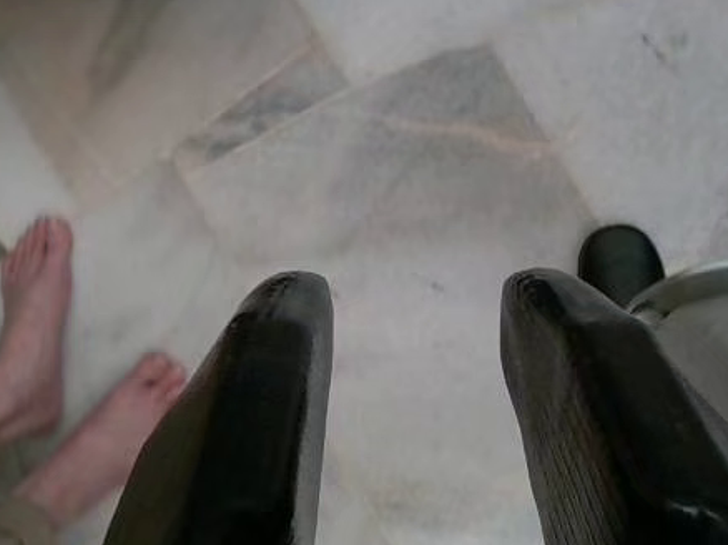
> In this picture, how far from the camera is the spot at x=456, y=102, in cm? No need to be exact.
Roughly 61 centimeters
> Okay, the spot at x=602, y=110 versus the spot at x=62, y=135: which one's closer to the camera?
The spot at x=602, y=110
> What's the depth to the spot at x=509, y=314, in cm? No need to be exact.
Roughly 10 centimeters
> is the camera less than 180 centimeters away from the spot at x=5, y=10
Return a boolean.
True
> What's the depth to the spot at x=200, y=45, in cm? No need to be exact.
Roughly 67 centimeters
> depth of the spot at x=476, y=138
In cm, please. No need to be exact.
Roughly 61 centimeters
